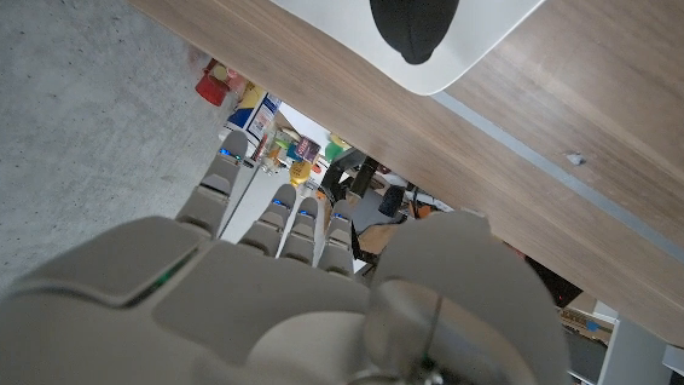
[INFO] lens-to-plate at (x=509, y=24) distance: 16.3 centimeters
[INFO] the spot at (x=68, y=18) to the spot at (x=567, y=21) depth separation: 25.8 centimeters
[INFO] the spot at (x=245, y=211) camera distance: 221.6 centimeters
